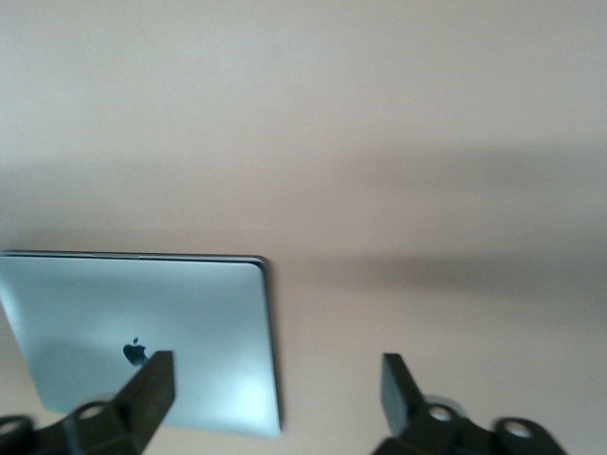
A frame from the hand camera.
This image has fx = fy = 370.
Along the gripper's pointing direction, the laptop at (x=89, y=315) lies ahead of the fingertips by 21.6 cm.
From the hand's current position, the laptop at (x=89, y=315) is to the left.
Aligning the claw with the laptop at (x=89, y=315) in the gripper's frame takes 21.5 cm left and 5.6 cm down.
